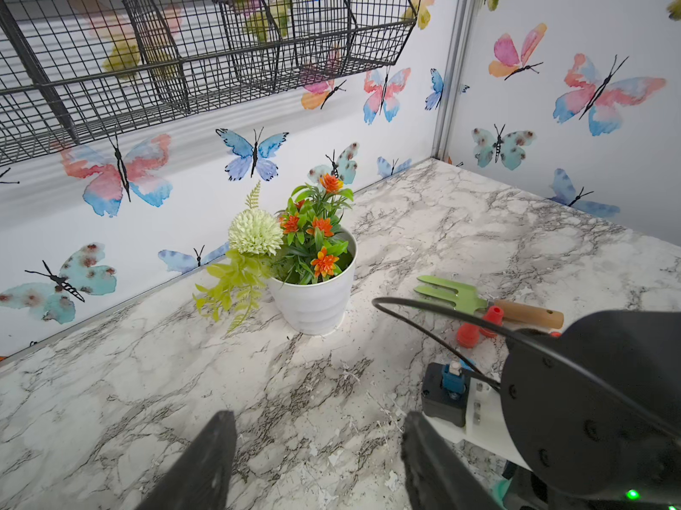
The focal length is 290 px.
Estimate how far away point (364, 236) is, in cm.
56.5
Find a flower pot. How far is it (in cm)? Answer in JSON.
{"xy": [311, 305], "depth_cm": 35.1}
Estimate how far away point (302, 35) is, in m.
0.47
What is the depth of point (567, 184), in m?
0.64
